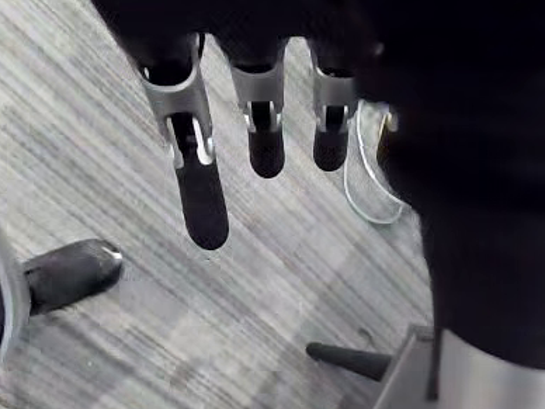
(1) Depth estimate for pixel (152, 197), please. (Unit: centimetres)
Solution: 62.0 centimetres.
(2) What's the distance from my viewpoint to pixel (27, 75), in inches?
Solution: 22.4 inches.
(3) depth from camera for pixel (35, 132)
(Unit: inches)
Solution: 22.3 inches.
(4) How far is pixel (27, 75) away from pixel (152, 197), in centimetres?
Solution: 20.6 centimetres.
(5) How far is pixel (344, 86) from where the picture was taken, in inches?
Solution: 5.7 inches.
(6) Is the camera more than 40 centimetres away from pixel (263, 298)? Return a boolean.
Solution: True
